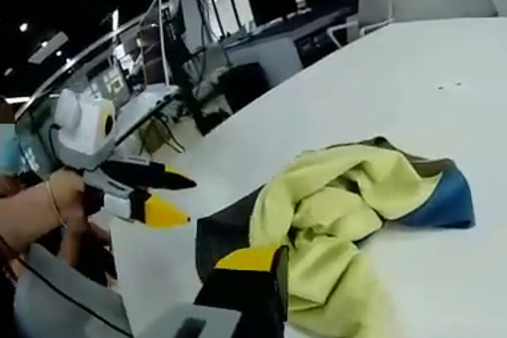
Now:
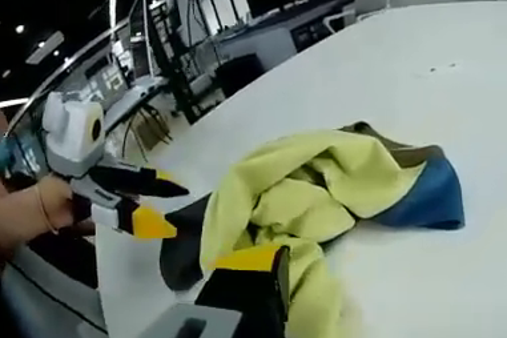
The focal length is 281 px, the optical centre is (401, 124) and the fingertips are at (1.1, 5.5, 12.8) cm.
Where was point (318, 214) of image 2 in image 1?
[352, 217]
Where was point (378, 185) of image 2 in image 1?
[402, 192]
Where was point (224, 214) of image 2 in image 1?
[271, 219]
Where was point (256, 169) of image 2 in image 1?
[300, 179]
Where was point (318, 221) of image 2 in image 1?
[352, 223]
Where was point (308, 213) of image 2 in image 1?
[344, 216]
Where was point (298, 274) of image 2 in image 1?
[340, 268]
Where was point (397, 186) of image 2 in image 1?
[418, 193]
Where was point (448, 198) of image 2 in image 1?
[461, 202]
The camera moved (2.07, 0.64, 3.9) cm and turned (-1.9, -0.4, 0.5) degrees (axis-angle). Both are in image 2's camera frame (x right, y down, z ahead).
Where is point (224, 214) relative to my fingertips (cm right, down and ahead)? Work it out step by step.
In image 1: (271, 219)
Lens distortion: too large to triangulate
Estimated depth ≈ 15.8 cm
Right of the camera ≈ -12.2 cm
Down from the camera ≈ 6.2 cm
Offset = (right, down, depth) − fingertips = (-12.2, 6.2, 15.8) − (1.1, 5.5, 12.8) = (-13.3, 0.7, 3.0) cm
If I closed now, would that point be between the fingertips? no
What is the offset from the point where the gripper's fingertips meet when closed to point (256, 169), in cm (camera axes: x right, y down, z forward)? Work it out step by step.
In image 1: (300, 179)
Lens distortion: too large to triangulate
Estimated depth ≈ 18.2 cm
Right of the camera ≈ -10.5 cm
Down from the camera ≈ 3.2 cm
Offset = (right, down, depth) − fingertips = (-10.5, 3.2, 18.2) − (1.1, 5.5, 12.8) = (-11.6, -2.3, 5.4) cm
If I closed now, would that point be between the fingertips? no
